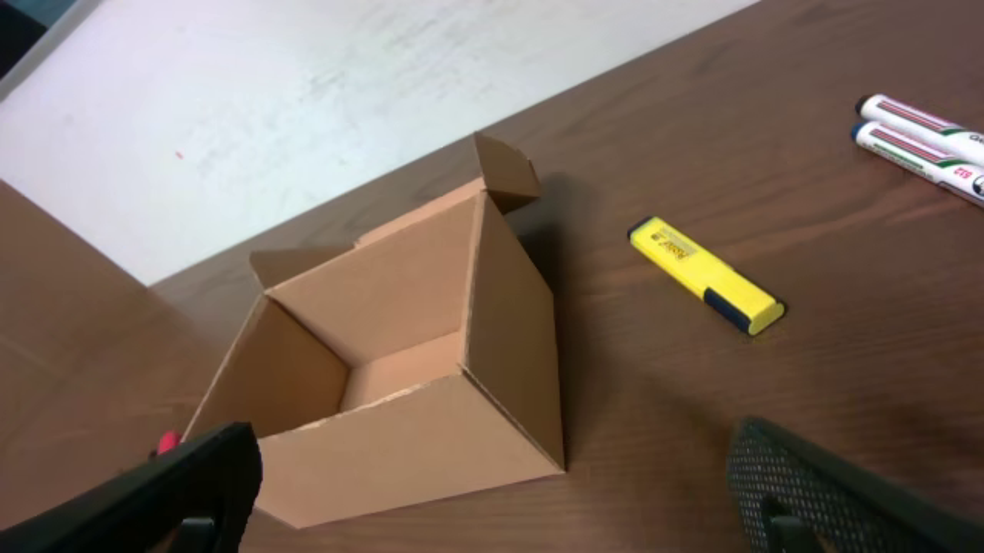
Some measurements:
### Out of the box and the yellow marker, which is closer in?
yellow marker

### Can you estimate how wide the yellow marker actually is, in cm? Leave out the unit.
2.4

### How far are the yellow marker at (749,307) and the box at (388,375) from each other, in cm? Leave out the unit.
26.0

